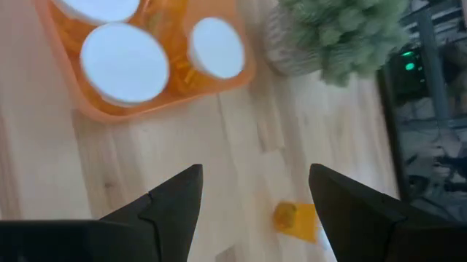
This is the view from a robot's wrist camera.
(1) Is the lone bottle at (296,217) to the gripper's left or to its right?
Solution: right
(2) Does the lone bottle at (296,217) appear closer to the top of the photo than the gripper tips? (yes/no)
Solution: no
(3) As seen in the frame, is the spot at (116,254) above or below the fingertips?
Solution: below
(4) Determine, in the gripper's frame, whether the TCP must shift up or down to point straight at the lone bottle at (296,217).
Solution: down
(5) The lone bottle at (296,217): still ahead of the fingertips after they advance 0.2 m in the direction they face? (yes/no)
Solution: no
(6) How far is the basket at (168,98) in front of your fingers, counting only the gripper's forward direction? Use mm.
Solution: 108
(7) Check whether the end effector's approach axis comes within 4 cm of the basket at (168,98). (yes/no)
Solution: no
